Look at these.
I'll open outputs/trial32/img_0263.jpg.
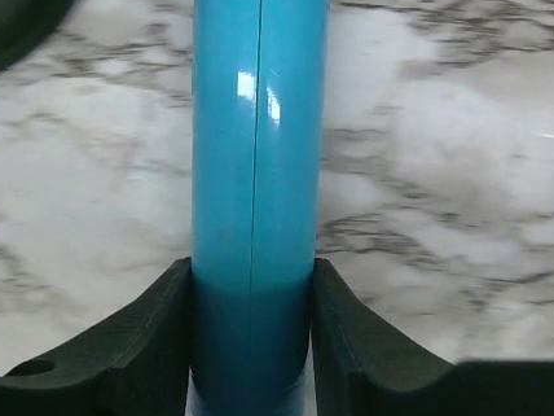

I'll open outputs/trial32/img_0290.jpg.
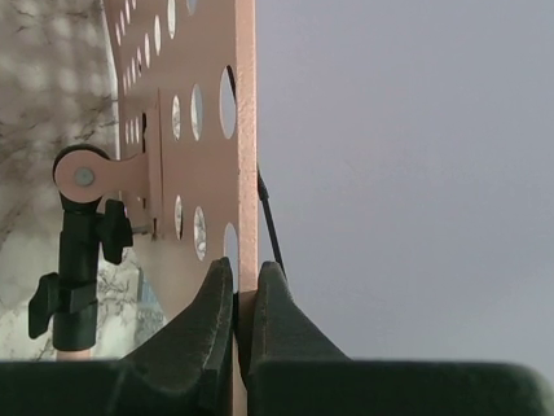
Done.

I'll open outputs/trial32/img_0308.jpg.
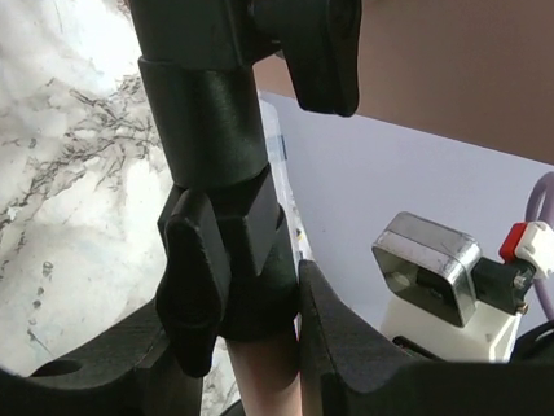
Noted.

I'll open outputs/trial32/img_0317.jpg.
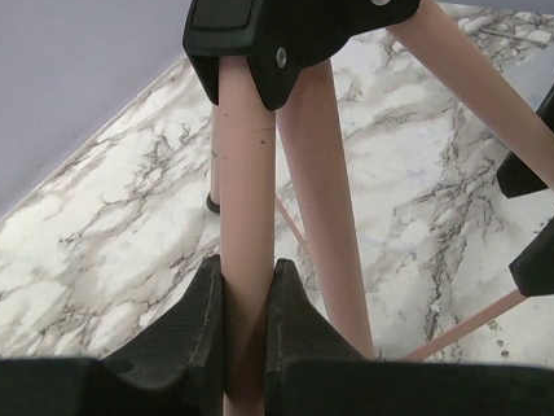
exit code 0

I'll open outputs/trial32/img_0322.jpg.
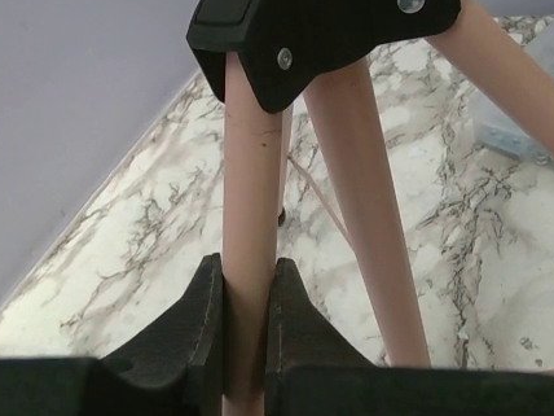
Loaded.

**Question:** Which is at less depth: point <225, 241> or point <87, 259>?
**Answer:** point <225, 241>

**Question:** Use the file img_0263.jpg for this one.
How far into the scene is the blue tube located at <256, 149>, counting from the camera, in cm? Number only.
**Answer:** 11.7

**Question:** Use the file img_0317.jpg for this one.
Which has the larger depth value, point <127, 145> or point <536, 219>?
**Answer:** point <127, 145>

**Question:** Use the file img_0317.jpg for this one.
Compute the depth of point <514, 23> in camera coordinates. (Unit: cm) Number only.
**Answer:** 53.1

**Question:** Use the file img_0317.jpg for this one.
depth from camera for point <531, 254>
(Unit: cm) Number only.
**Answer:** 15.3

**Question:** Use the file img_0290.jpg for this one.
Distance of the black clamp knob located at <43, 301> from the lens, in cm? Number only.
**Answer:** 32.0

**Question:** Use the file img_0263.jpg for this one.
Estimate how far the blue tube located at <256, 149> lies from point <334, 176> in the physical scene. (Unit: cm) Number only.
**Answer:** 4.3

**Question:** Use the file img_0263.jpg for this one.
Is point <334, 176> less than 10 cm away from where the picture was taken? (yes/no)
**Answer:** No

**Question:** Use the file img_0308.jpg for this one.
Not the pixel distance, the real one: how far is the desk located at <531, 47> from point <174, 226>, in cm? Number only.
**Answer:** 8.1

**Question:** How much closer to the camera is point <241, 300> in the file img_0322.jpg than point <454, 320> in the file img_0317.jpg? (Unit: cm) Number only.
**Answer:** 21.1

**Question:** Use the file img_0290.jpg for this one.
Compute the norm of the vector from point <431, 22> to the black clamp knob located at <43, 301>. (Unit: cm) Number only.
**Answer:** 55.7

